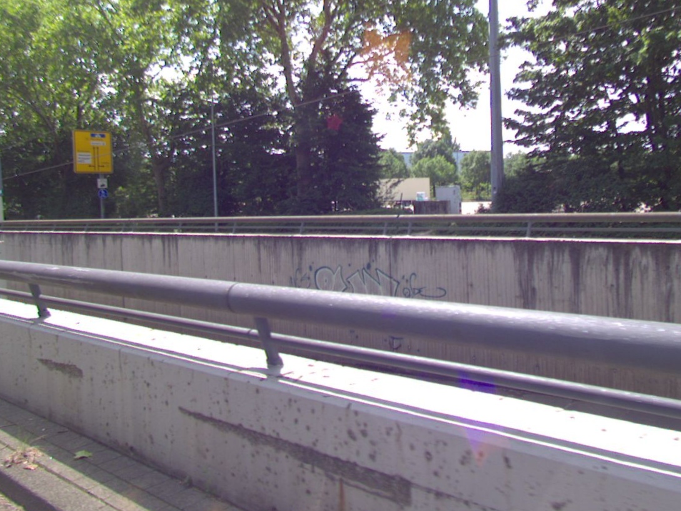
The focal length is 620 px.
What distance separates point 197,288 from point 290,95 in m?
15.4

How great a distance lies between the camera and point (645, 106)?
19842mm

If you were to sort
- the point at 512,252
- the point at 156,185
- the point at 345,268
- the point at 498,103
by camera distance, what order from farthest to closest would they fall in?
1. the point at 156,185
2. the point at 498,103
3. the point at 345,268
4. the point at 512,252

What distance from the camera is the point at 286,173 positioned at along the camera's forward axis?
106 ft

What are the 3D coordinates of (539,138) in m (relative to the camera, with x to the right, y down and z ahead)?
(6.85, -3.89, 21.03)

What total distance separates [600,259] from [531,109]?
1479 cm

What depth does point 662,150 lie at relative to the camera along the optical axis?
1908cm

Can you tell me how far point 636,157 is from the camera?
61.4ft

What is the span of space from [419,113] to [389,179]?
8097 millimetres

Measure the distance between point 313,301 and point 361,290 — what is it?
1402 millimetres

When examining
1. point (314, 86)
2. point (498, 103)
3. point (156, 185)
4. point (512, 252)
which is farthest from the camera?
point (156, 185)

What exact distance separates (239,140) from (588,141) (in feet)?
56.0

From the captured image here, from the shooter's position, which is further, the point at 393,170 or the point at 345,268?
the point at 393,170

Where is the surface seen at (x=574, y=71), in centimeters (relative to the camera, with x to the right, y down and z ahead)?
(696, -530, 1807)

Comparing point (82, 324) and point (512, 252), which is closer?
point (512, 252)

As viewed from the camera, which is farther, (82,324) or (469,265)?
(82,324)

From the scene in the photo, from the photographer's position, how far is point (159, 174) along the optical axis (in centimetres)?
3733

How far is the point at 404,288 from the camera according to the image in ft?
39.1

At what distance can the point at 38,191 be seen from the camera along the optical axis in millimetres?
47911

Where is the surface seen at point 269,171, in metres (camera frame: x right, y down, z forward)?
(-3.49, -4.08, 30.85)

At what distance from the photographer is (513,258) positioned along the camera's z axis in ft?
33.9

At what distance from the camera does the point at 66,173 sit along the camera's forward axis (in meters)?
44.2

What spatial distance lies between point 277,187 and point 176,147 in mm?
7778
